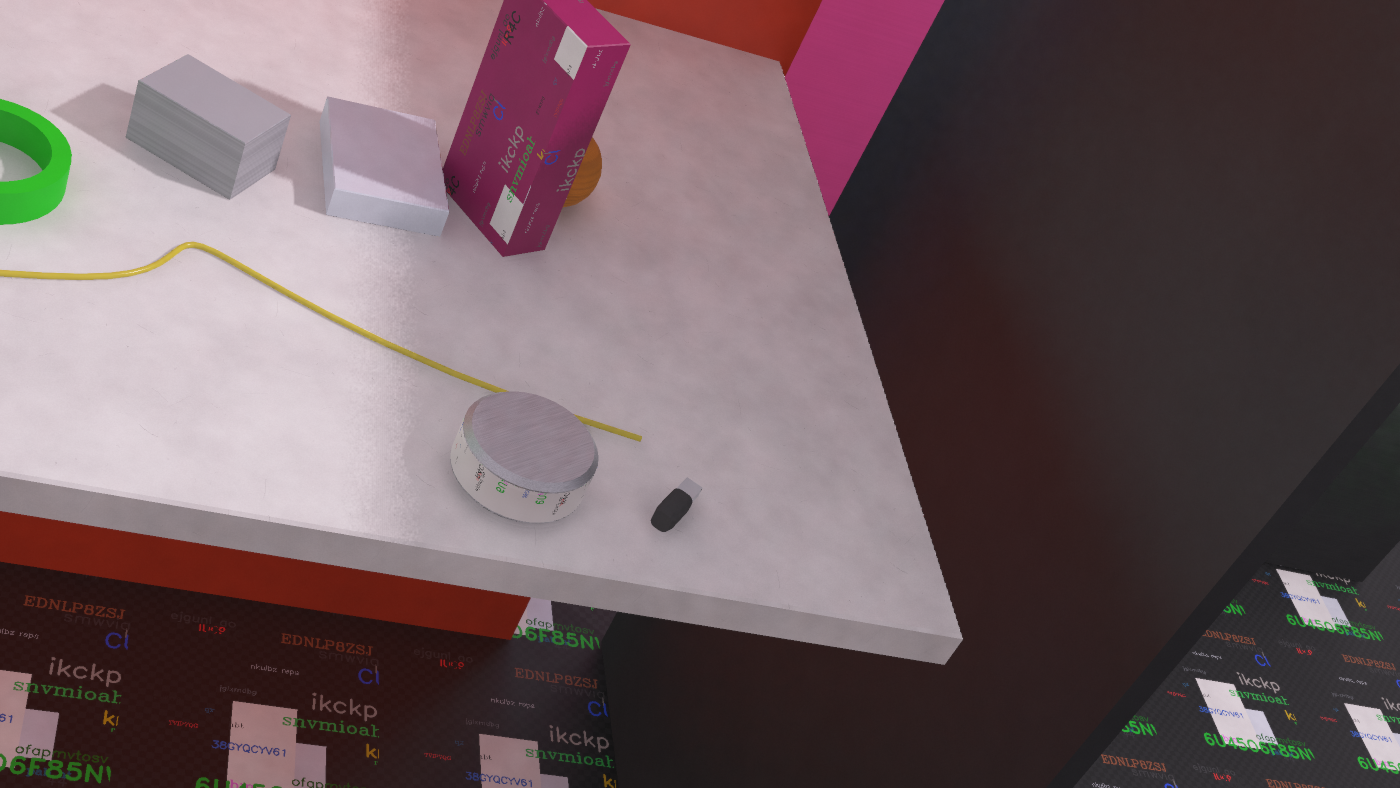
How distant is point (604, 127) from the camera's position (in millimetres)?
1416

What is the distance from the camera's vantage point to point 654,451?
44.72 inches

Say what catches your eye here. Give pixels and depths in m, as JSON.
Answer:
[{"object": "can", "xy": [524, 457], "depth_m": 1.029}]

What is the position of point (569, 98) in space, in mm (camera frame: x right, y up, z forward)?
(-86, 194, 1151)

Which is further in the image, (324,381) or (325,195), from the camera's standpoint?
(325,195)

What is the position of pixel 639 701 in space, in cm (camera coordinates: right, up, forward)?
(-7.0, -35.3, 201.2)

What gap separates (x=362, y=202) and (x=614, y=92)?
343 mm

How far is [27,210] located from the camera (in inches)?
41.77

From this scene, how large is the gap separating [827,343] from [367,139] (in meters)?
0.37

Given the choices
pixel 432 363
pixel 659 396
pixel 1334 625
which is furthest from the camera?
pixel 1334 625

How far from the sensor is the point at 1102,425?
1251mm

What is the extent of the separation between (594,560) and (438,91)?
48.3cm

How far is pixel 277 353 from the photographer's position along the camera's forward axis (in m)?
1.07

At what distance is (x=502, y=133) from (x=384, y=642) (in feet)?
3.25

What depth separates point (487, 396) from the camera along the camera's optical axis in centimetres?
105.9

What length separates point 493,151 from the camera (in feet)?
3.98

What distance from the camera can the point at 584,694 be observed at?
6.905 feet

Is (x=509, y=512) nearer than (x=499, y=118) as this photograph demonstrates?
Yes
